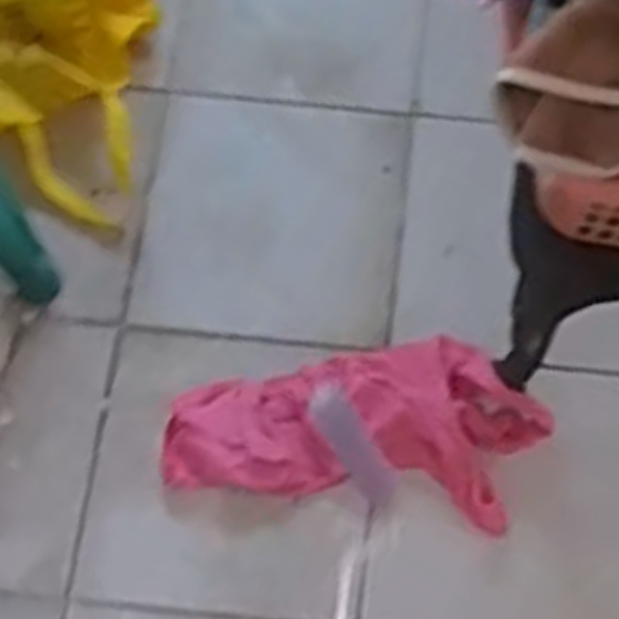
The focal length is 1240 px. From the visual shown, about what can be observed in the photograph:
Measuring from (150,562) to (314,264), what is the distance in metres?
0.457

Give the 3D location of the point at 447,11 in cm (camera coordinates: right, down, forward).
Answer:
(17.9, -38.8, 159.6)

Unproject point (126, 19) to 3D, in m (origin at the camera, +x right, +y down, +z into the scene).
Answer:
(-0.224, -0.356, 1.535)

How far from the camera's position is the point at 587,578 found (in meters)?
1.347

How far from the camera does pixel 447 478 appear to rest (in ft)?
4.508

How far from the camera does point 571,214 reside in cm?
94.9

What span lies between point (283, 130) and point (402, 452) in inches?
18.58

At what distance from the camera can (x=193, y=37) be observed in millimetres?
1646

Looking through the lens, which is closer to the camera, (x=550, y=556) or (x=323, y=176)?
(x=550, y=556)

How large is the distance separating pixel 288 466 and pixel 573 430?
31.8cm

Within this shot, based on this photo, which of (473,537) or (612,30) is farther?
(473,537)

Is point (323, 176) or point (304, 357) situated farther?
point (323, 176)

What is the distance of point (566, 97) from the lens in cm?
69.4

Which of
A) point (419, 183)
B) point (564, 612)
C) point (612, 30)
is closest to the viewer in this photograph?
point (612, 30)

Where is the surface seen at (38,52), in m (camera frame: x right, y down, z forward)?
(-0.330, -0.314, 1.539)

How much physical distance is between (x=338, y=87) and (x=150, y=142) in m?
0.261

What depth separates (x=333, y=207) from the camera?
5.362 ft

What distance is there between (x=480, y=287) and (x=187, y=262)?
40.2cm

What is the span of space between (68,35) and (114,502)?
0.566m

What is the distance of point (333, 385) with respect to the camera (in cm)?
139.2

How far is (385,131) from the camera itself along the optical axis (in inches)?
63.07

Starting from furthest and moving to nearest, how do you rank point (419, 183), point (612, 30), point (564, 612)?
1. point (419, 183)
2. point (564, 612)
3. point (612, 30)

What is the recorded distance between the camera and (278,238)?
1.642 metres
